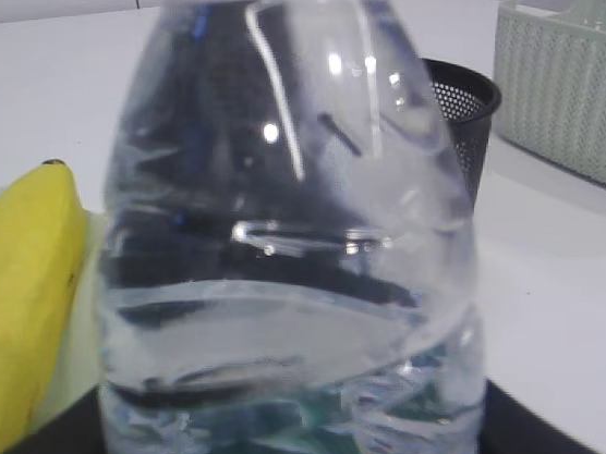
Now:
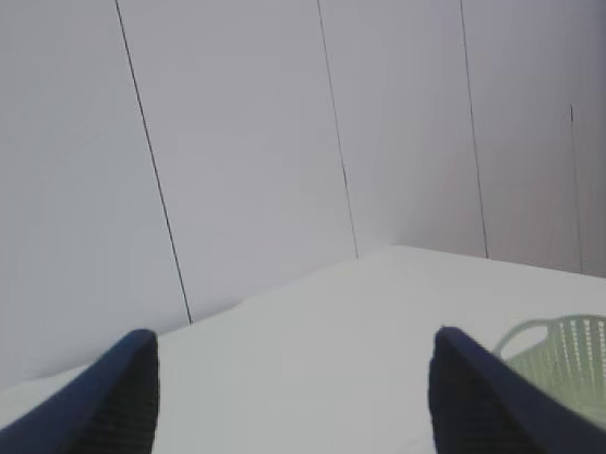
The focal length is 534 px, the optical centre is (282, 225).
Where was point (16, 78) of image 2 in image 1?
out of view
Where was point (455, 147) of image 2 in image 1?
out of view
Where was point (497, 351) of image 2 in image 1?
[515, 5]
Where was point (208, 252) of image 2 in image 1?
out of view
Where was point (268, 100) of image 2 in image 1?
out of view
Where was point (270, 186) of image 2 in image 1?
out of view
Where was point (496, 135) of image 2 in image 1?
out of view
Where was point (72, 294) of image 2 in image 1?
out of view
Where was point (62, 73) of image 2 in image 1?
out of view
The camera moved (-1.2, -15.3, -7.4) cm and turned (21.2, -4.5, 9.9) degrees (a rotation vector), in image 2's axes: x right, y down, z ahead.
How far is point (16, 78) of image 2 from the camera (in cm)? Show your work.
In image 1: out of view, so can't triangulate
Depth by eye ≈ 82.0 cm
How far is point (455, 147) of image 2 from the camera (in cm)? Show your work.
In image 1: out of view, so can't triangulate
Depth by eye ≈ 127.6 cm
